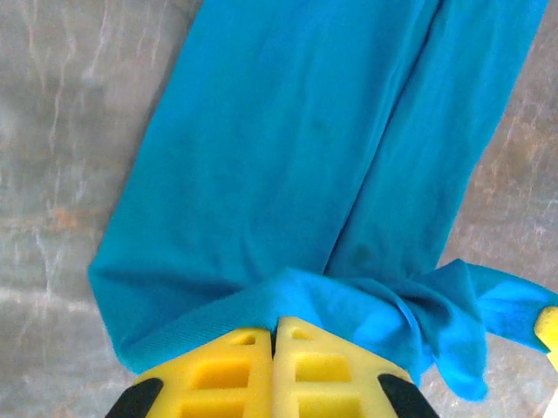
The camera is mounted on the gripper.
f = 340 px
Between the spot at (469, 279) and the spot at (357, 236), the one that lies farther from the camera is the spot at (357, 236).
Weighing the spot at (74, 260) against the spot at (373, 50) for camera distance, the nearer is the spot at (74, 260).
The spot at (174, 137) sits 14.5 cm from the camera.
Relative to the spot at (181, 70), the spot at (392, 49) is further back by 5.3 cm.
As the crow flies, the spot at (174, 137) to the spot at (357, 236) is 12.6 cm.
